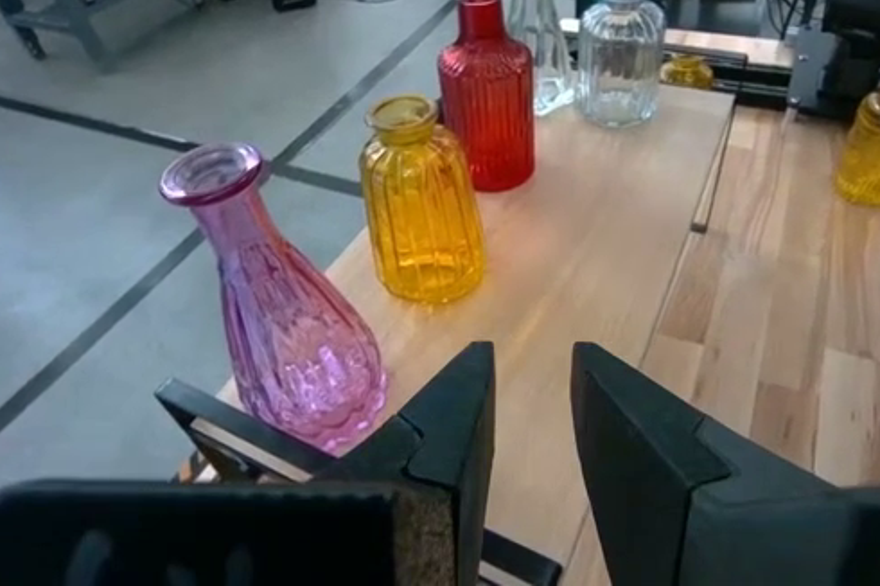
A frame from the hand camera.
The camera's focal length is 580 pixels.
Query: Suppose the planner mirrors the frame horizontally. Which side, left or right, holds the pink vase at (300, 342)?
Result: right
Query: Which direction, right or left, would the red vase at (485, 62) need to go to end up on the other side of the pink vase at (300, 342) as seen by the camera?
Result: left
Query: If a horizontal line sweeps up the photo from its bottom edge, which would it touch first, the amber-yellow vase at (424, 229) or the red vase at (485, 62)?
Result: the amber-yellow vase
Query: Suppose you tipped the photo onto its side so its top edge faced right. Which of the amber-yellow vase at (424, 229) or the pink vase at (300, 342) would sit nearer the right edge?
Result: the amber-yellow vase
